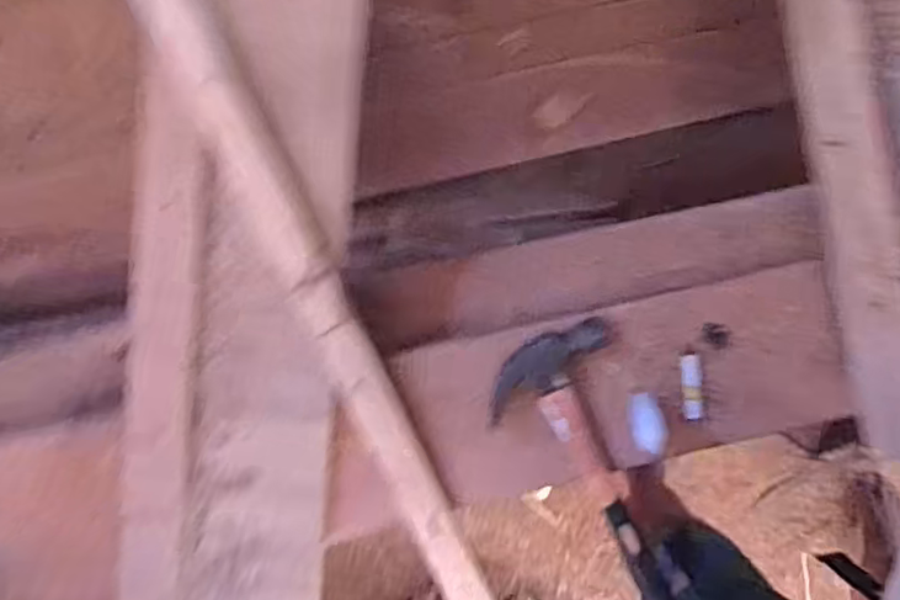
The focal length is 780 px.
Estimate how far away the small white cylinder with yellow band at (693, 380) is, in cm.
59.0
